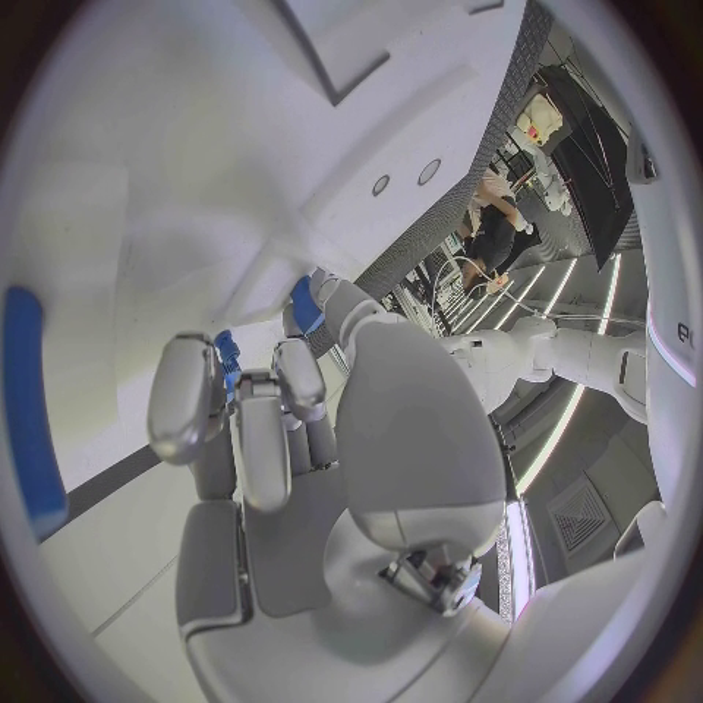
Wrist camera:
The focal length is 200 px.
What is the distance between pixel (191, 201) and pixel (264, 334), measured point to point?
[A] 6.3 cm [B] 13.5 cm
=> B
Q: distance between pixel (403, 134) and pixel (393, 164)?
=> 1.8 cm
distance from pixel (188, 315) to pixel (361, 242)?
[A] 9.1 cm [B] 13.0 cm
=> B
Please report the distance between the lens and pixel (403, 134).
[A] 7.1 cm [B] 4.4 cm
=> A
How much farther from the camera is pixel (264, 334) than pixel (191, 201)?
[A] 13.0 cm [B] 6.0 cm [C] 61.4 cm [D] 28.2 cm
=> A
